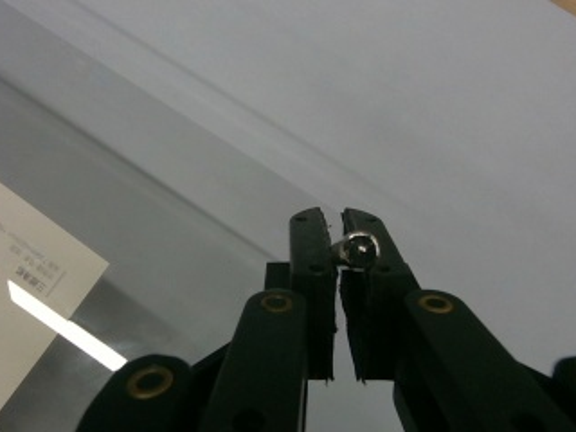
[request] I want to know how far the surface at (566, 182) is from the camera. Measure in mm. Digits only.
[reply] 215
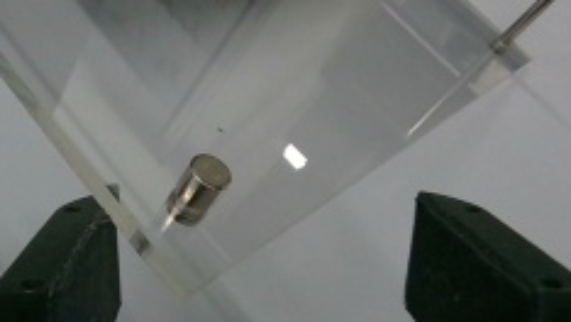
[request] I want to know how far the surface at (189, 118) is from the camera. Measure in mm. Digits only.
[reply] 167
